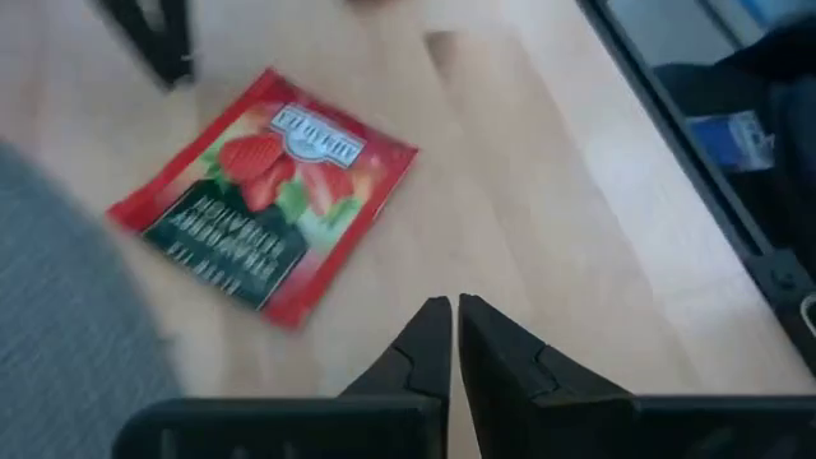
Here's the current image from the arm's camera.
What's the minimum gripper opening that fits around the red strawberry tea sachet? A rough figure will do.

Around 7 cm across.

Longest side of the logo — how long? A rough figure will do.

Roughly 3 cm at its longest.

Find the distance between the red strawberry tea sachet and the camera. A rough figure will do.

The camera is 13 cm from the red strawberry tea sachet.

